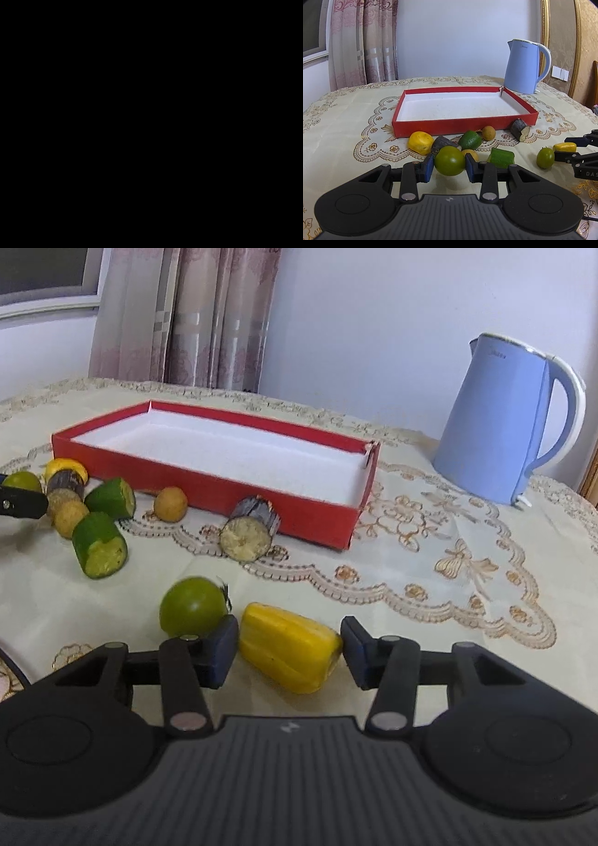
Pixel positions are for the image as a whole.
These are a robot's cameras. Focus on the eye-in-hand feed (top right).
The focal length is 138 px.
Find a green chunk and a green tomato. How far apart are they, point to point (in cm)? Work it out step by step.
Green chunk: pixel (470, 140), depth ≈ 21.1 cm
Green tomato: pixel (449, 160), depth ≈ 13.1 cm
Difference in the image plane ≈ 3.3 cm
Depth difference = 21.1 - 13.1 = 8.0 cm
Distance = sqrt(difference in the image plane^2 + depth difference^2) = sqrt(3.3^2 + 8.0^2) = 8.7 cm
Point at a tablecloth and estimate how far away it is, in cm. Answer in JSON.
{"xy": [349, 118], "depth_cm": 29.9}
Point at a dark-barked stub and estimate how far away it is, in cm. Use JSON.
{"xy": [520, 129], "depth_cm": 23.7}
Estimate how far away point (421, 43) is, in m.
1.088
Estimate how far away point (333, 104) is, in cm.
37.6
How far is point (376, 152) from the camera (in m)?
0.208
